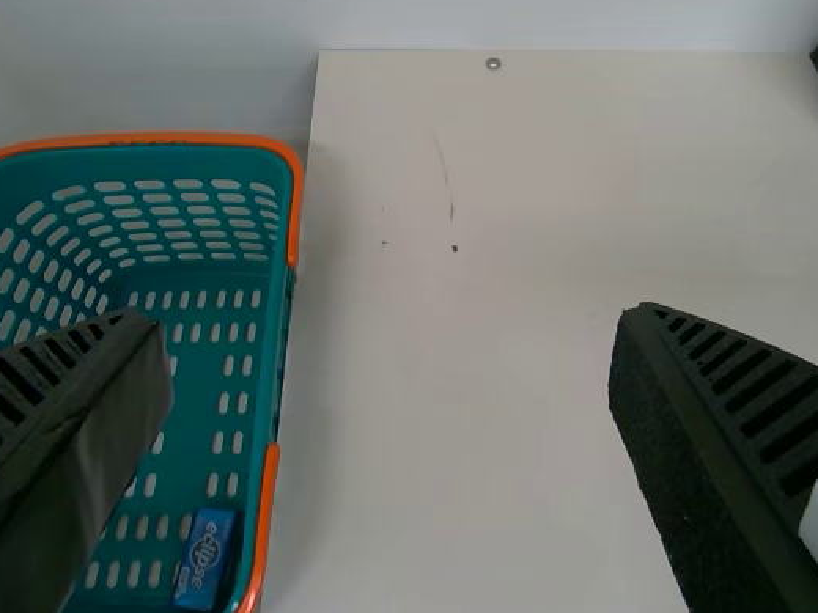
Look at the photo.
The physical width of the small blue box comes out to 38 mm.
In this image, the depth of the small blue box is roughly 500 mm.
